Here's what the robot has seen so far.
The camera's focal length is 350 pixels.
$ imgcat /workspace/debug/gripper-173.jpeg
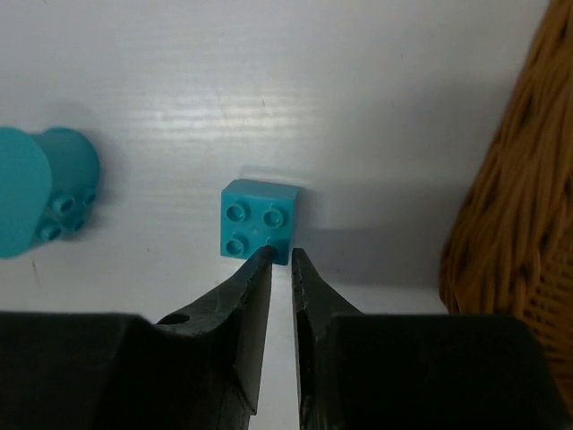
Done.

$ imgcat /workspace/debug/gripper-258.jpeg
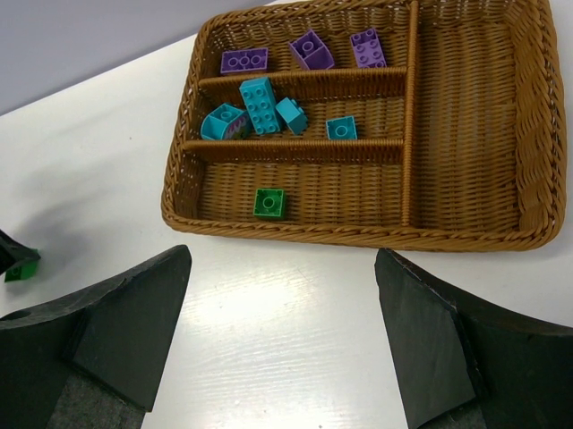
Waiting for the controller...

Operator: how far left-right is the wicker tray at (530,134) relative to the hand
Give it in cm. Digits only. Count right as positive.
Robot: +23.2
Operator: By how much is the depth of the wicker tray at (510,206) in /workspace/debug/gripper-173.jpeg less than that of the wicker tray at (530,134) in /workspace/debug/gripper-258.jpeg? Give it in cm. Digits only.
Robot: 22.9
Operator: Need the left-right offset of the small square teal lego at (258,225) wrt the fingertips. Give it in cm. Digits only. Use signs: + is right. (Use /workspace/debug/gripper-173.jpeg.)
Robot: -1.0
